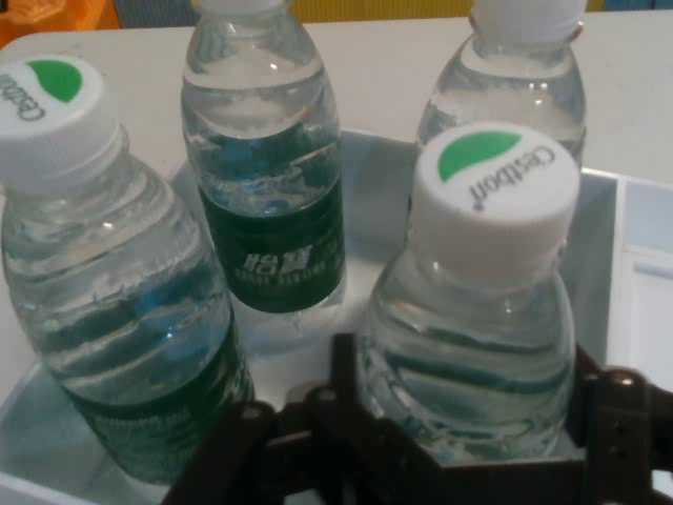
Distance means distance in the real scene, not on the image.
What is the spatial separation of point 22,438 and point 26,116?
13.2 centimetres

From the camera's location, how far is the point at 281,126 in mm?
220

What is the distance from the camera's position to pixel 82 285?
0.540 feet

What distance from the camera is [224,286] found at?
21.4 cm

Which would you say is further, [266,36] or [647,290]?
[647,290]

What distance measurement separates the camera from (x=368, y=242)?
14.14 inches

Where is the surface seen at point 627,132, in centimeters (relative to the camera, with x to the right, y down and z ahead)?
(19.3, -8.0, 42.8)

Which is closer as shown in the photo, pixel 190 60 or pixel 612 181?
pixel 190 60

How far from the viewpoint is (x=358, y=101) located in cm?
45.6

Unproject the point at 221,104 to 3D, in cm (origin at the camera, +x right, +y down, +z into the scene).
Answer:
(-3.9, -5.0, 21.5)

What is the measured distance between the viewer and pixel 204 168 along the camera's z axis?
0.777ft

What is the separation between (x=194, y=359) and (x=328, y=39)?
37.5cm

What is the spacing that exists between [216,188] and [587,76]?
342 mm

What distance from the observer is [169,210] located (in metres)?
0.176

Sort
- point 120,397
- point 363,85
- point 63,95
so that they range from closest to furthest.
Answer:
point 63,95, point 120,397, point 363,85

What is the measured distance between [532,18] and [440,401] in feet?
0.356

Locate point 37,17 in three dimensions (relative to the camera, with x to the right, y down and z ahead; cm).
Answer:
(-31.0, -24.3, 66.3)

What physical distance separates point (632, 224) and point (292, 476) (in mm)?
224

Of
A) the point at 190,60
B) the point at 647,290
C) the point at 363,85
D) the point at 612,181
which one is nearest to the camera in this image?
the point at 190,60

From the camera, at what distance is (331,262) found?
286 mm

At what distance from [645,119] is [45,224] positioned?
40.7 cm

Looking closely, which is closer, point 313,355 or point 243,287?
point 243,287

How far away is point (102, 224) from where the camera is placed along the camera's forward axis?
0.524 ft
